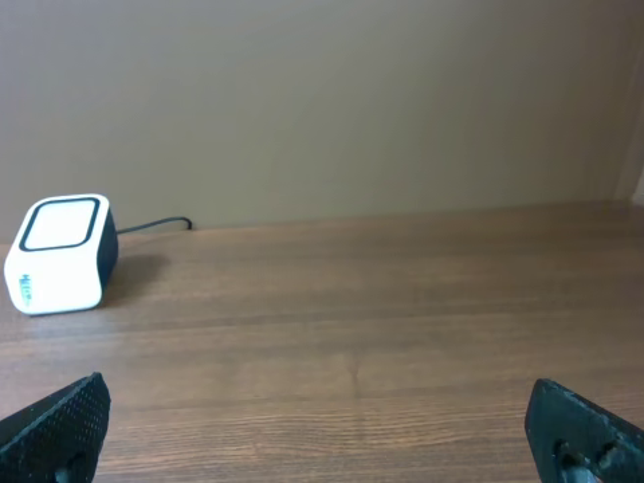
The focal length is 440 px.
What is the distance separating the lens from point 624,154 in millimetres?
630

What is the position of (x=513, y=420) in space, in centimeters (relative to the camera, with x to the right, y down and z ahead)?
(13.7, 12.8, 31.0)

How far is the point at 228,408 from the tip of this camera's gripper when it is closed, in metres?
0.26

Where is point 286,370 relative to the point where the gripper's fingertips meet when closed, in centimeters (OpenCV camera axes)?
(-2.8, 7.3, 26.7)

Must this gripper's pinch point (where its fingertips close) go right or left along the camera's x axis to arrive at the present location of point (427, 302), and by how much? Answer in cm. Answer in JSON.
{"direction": "right", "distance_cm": 10.8}

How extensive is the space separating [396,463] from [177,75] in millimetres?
484

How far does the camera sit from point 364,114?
1.882ft

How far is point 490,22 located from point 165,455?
0.57 m

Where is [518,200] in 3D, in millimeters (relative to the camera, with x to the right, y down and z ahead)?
(294, -61, 651)

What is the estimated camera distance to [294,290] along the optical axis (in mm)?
472

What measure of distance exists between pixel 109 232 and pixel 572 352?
1.576 feet

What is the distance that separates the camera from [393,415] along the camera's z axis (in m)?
0.32

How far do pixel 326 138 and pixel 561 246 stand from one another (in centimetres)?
32.7

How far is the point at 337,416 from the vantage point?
1.046 ft

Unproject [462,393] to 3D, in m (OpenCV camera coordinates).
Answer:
(0.107, 0.117, 0.334)

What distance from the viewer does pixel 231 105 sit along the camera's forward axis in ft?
1.82

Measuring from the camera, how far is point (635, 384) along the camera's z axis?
0.34 m

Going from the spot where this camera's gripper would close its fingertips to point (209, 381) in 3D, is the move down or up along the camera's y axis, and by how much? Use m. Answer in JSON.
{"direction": "down", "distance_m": 0.080}

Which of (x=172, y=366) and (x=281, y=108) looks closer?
(x=172, y=366)

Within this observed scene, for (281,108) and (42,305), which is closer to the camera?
(42,305)

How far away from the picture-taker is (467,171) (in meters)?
0.62

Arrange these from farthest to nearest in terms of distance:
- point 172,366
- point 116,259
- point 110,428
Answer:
1. point 116,259
2. point 172,366
3. point 110,428

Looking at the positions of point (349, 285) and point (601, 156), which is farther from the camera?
point (601, 156)

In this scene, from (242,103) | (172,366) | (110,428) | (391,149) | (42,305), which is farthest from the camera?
(391,149)

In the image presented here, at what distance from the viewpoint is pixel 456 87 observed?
568 millimetres

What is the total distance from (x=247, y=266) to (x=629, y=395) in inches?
15.23

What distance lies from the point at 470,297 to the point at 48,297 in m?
0.43
